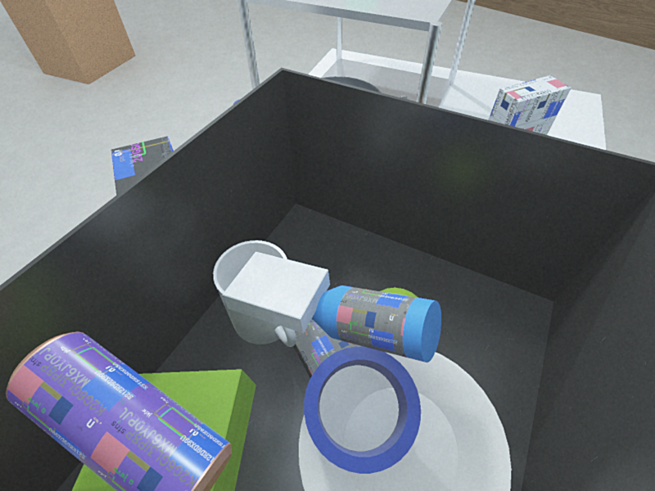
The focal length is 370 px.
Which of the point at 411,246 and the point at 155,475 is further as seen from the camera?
the point at 411,246

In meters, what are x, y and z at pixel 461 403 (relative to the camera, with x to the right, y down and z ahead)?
(0.127, 0.150, 0.353)

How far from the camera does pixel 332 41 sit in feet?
8.009

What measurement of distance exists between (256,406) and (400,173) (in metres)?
0.316

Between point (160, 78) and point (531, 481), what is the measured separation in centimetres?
243.0

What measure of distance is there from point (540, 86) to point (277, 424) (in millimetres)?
533

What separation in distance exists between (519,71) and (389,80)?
175.7 cm

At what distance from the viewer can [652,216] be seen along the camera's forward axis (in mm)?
316

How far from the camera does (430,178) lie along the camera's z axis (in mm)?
443

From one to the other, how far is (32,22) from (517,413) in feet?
8.682

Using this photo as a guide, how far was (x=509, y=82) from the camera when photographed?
855mm

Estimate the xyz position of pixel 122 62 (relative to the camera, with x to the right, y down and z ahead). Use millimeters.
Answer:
(-1238, -1104, 2251)

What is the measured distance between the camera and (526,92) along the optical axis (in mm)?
486

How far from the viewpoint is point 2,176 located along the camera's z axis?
1601 mm

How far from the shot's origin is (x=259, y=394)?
0.413 meters

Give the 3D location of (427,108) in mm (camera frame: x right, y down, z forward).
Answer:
(103, -141, 384)

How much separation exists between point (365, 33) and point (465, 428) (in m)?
2.706

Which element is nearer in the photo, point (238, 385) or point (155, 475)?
point (155, 475)

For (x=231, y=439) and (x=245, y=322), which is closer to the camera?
(x=231, y=439)

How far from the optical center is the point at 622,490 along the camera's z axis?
22.0 cm

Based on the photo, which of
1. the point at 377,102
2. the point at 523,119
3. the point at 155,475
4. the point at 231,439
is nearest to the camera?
the point at 155,475

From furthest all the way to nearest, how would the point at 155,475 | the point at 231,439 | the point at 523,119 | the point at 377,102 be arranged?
1. the point at 523,119
2. the point at 377,102
3. the point at 231,439
4. the point at 155,475

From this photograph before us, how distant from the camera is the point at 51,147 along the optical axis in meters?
1.728
